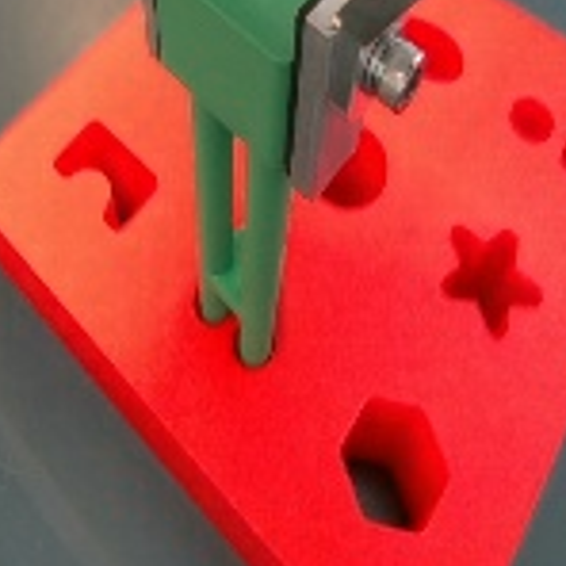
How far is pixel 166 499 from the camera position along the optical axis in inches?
9.54

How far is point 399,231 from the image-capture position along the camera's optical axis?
0.24 metres

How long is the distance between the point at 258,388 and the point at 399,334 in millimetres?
54

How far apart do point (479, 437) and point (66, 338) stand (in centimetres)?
16.5

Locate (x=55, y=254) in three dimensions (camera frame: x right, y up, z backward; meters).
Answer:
(-0.088, 0.008, -0.223)

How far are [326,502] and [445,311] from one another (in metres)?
0.07

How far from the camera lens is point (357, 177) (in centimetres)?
28.0

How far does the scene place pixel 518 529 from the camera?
203 mm

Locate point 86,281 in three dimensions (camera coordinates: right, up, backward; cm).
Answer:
(-7.5, 0.0, -22.0)

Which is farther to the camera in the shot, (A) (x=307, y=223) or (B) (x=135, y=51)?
(B) (x=135, y=51)

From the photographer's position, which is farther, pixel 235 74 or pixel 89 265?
pixel 89 265

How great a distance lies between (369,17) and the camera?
0.327 feet

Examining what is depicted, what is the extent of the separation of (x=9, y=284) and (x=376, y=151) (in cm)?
17.4

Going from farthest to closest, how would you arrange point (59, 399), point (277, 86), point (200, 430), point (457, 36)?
1. point (457, 36)
2. point (59, 399)
3. point (200, 430)
4. point (277, 86)

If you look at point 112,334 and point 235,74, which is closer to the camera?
point 235,74

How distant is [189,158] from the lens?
0.25 m

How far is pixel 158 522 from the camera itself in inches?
9.40

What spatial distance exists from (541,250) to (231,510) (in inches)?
5.58

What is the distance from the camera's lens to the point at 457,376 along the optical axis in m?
0.22

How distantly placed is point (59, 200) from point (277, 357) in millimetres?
100

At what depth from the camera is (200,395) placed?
20.9 centimetres

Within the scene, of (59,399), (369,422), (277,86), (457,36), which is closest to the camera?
(277,86)

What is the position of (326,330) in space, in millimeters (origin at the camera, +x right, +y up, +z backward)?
(15, -13, -223)
